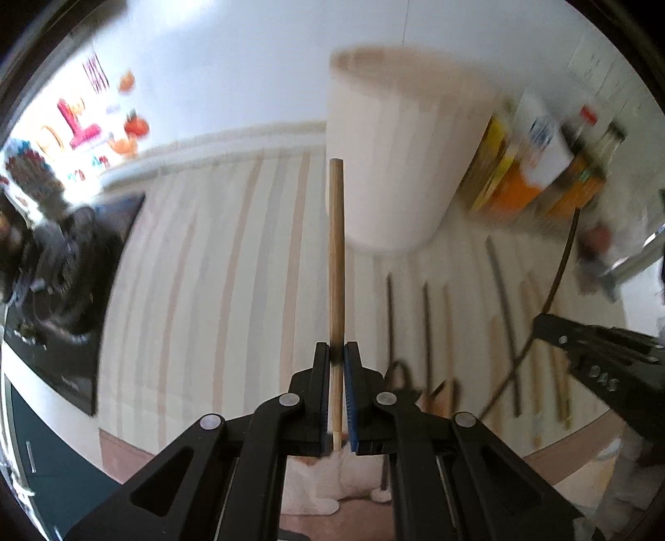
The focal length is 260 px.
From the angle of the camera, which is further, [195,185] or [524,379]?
[195,185]

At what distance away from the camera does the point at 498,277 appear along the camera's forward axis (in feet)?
1.002

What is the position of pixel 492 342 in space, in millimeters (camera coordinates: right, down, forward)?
(191, 78, 271)

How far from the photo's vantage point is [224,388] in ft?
0.806

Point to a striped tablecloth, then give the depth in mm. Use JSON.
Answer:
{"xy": [216, 258], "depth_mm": 302}

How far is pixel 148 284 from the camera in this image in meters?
0.285

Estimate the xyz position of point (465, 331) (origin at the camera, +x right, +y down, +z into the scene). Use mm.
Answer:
(152, 61, 277)

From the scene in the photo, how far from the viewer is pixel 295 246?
1.023 feet

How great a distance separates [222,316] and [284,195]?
0.185 m

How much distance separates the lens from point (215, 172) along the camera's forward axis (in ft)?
1.164

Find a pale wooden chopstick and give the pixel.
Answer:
[336,250]

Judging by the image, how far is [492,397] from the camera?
0.803 feet

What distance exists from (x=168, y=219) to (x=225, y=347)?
22.4cm

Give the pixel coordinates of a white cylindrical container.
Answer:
(399, 158)

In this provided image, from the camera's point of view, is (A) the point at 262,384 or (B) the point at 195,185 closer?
(A) the point at 262,384

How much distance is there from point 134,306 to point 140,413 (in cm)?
15.1

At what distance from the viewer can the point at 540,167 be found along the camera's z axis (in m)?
0.217

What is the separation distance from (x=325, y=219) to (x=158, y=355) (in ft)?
0.938

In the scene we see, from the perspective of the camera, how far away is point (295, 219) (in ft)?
1.073
